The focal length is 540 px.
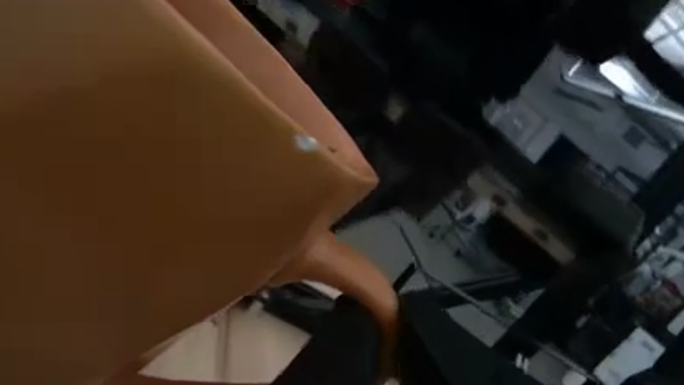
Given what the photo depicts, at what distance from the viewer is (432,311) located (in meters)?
0.092

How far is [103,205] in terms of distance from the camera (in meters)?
0.078

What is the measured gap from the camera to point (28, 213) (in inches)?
2.95

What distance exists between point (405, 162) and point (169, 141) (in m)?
0.117

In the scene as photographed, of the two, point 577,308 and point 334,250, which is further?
point 577,308

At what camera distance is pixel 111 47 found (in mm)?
68

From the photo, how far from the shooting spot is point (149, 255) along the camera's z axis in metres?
0.083

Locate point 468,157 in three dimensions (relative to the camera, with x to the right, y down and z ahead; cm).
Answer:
(4.3, -1.1, 18.2)

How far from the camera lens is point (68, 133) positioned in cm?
7.2

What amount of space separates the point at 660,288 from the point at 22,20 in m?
4.780

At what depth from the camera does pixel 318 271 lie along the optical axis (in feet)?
0.320

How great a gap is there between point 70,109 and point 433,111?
0.131 metres

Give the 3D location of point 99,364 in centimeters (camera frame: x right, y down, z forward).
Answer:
(-4.2, 2.9, 8.9)

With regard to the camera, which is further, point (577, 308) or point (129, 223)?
point (577, 308)

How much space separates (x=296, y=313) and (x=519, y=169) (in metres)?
0.426

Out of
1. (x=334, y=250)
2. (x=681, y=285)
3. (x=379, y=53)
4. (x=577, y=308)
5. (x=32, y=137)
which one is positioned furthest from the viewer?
(x=681, y=285)

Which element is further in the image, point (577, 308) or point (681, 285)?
point (681, 285)

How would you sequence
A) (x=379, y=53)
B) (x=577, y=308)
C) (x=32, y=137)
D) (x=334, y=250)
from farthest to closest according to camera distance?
1. (x=577, y=308)
2. (x=379, y=53)
3. (x=334, y=250)
4. (x=32, y=137)

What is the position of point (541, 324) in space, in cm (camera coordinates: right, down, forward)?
(23.6, 15.7, 62.6)

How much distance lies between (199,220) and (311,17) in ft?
0.429

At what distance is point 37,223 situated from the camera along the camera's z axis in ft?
0.249

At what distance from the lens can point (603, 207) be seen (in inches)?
7.29
